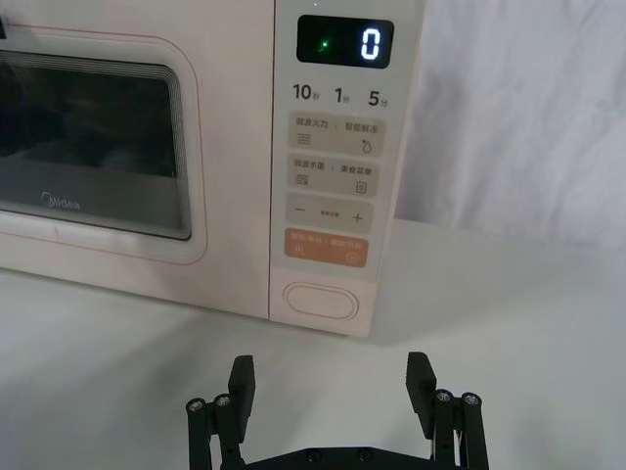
The real-world distance between the point at (515, 56) and the point at (201, 53) is approximately 45.2cm.
In camera coordinates, the point at (201, 53) has a depth of 22.9cm.
In this image, the depth of the button at (322, 301) is roughly 29.2cm.
The distance from the camera to the point at (297, 15) comes out to 20.9cm.
